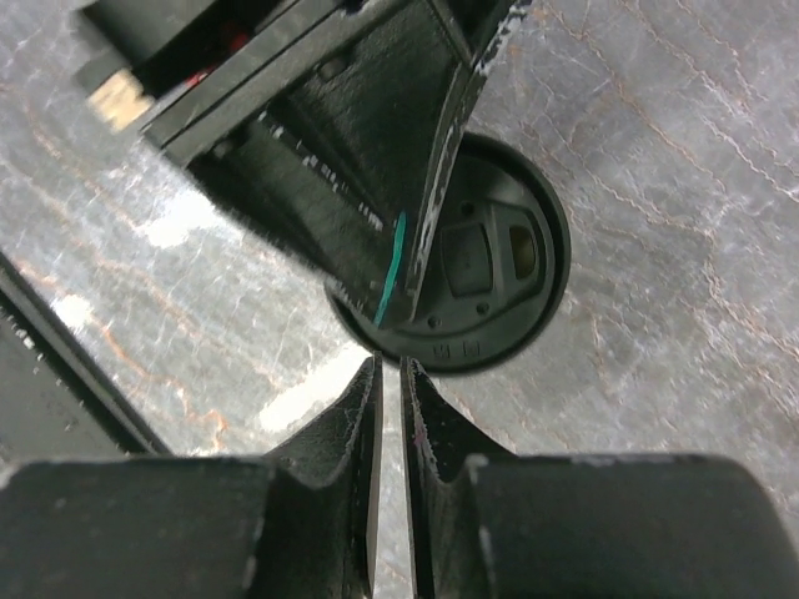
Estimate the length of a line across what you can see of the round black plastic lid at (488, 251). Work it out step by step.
Actual size: about 7.9 cm
Edges: (393, 360), (547, 184)
Apparent size = sqrt((547 - 393)^2 + (360 - 184)^2) = 234 px
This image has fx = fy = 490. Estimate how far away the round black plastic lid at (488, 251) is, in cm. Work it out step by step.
Distance from the camera = focal length * actual size / apparent size = 490 * 7.9 / 234 = 16.5 cm
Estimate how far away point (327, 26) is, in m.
0.09
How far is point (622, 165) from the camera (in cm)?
24.9
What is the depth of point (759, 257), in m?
0.26
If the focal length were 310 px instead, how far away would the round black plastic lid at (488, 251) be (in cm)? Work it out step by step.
Distance from the camera = focal length * actual size / apparent size = 310 * 7.9 / 234 = 10.5 cm
